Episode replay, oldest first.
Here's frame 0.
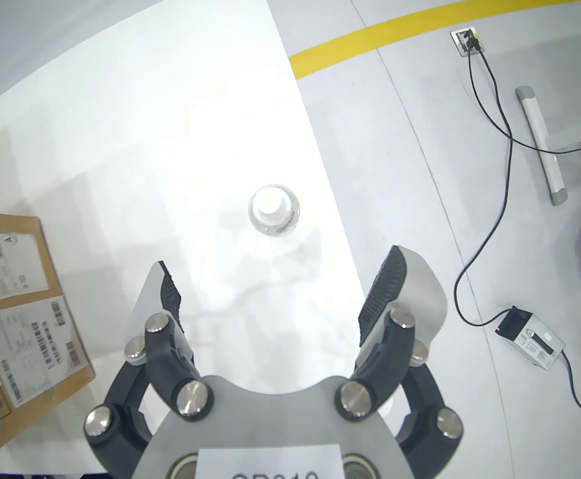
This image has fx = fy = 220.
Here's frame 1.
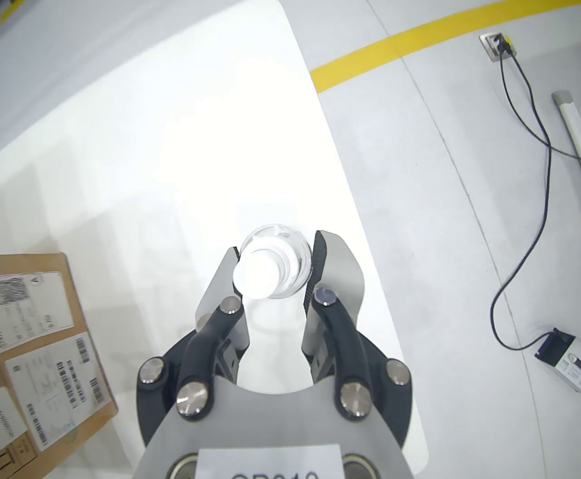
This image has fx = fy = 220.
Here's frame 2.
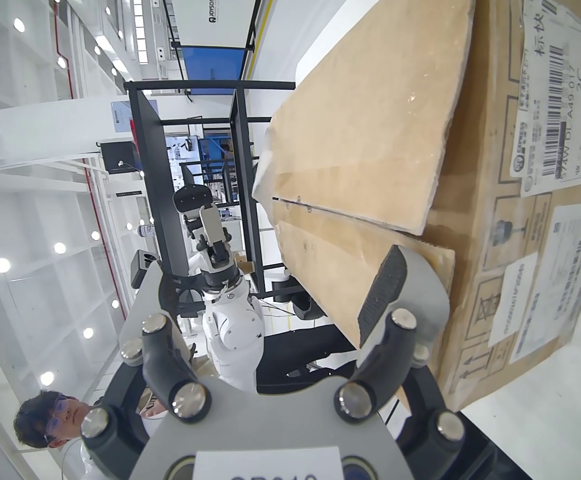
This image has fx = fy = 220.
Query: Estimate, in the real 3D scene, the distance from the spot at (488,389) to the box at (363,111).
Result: 18.2 centimeters
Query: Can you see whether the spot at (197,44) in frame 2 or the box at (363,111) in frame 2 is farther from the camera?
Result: the spot at (197,44) in frame 2
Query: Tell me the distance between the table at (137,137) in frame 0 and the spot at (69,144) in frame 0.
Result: 9.7 centimeters
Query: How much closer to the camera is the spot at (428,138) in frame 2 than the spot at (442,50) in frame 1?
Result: 68.0 centimeters
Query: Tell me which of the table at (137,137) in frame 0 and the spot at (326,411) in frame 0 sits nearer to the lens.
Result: the spot at (326,411) in frame 0
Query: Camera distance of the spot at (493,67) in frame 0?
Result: 77.9 centimeters
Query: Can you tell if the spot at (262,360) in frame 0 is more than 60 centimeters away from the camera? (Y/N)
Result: N
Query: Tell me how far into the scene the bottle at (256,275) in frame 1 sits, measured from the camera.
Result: 8.1 centimeters
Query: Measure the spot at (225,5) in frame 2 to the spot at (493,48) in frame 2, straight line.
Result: 330.4 centimeters
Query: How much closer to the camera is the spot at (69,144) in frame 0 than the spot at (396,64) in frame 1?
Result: 50.6 centimeters
